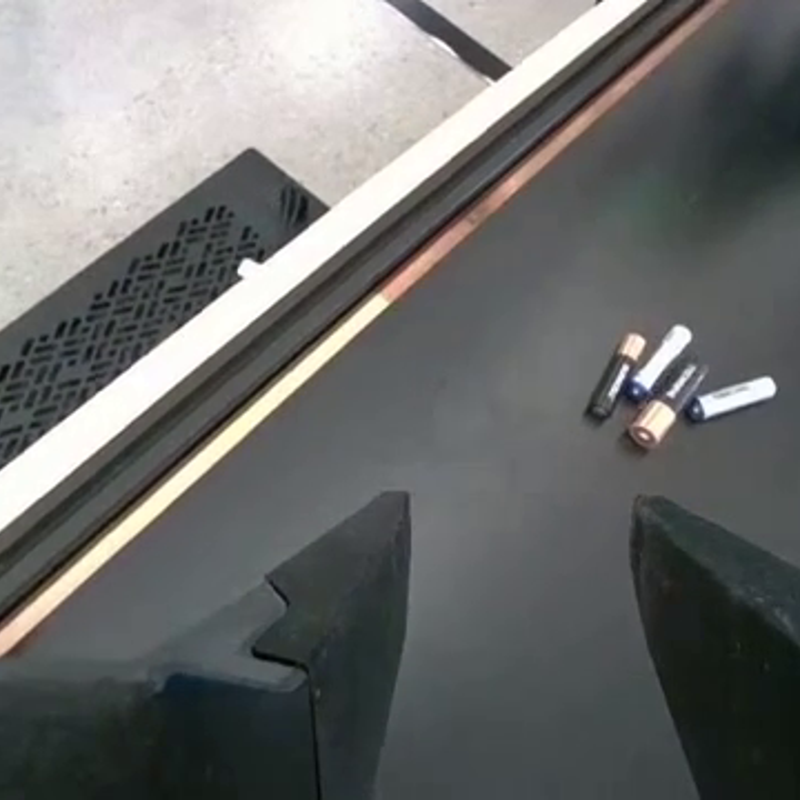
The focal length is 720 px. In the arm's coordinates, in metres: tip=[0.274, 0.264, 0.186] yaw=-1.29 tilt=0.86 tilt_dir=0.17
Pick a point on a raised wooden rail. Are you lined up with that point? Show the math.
Raised wooden rail: at (374, 203)
Where the gripper would land if lowered straight down: (429, 692)
Offset right in the picture ≈ -0.031 m
Offset up in the picture ≈ 0.204 m
Picture right, in the arm's axes = (cos(yaw), sin(yaw)) = (cos(-1.29), sin(-1.29)) = (0.277, -0.961)
Picture up, in the arm's axes = (-sin(yaw), cos(yaw)) = (0.961, 0.277)
Move = offset right * picture right + offset up * picture up = -0.031 * (0.277, -0.961) + 0.204 * (0.961, 0.277) = (0.187, 0.086) m
New position = tip + move = (0.274, 0.264) + (0.187, 0.086) = (0.461, 0.350) m
Length of the move = sqrt(0.187^2 + 0.086^2) = 0.206 m
Lined up (within 0.02 m)? 0.206 >= 0.02, so no
